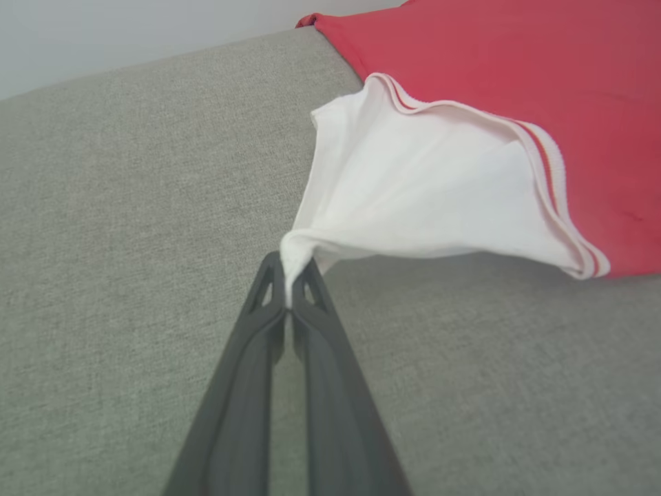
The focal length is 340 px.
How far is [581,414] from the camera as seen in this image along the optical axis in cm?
12.9

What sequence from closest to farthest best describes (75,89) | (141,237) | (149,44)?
(141,237) → (75,89) → (149,44)

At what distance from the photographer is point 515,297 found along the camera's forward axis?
0.15 m

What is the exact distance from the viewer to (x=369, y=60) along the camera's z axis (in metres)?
0.25

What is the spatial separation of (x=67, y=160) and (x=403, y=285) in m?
0.23

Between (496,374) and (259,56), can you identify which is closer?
(496,374)

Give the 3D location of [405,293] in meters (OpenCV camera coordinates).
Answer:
(0.032, 0.020, 0.150)

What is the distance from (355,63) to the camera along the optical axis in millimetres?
255

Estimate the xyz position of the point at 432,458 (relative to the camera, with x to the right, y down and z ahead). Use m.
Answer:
(0.035, 0.074, 0.121)

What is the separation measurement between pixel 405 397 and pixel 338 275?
0.06 meters

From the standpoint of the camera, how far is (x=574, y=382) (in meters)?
0.13

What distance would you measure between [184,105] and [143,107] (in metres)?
0.03

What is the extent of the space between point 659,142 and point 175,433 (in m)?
0.29

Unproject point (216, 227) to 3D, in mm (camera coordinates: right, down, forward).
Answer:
(-59, -11, 169)

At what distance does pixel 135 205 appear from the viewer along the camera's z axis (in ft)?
0.59

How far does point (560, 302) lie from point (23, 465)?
226 mm

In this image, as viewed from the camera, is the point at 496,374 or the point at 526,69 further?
the point at 526,69

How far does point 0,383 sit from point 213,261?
0.10 metres

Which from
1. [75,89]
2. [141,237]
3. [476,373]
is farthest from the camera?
[75,89]

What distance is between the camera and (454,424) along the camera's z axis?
12.6 cm

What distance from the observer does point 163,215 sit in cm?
17.4

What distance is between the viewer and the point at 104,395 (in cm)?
12.8

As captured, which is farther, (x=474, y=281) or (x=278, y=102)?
(x=278, y=102)
